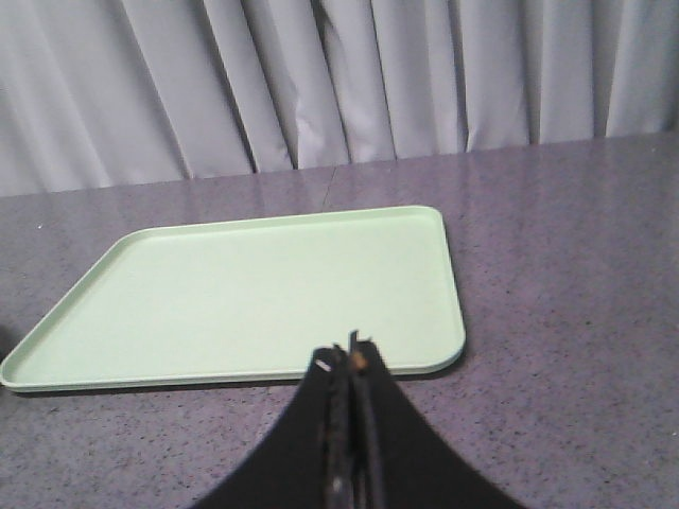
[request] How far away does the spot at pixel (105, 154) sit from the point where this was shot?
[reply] About 83.4 cm
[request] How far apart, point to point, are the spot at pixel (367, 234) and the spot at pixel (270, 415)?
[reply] About 25.6 cm
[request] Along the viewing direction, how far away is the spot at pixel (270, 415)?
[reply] About 35.8 cm
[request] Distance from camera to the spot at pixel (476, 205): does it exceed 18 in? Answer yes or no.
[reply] Yes
